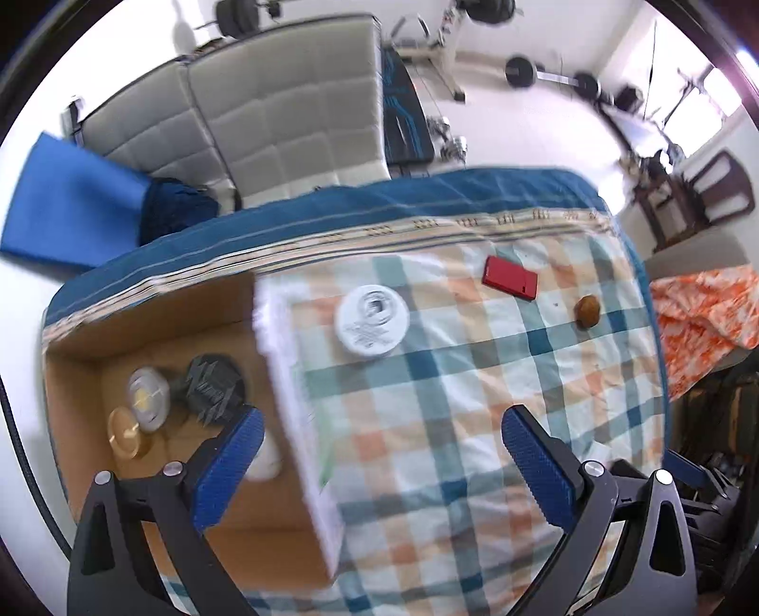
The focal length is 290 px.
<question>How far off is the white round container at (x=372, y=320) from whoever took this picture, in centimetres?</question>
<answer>27.0</answer>
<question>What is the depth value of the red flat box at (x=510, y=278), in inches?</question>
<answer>12.2</answer>
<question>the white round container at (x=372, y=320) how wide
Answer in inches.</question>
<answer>2.7</answer>
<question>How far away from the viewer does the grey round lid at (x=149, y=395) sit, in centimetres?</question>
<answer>21.9</answer>
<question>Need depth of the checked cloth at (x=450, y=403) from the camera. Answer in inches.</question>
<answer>11.3</answer>
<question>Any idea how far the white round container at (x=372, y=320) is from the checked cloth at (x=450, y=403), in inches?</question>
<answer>4.7</answer>
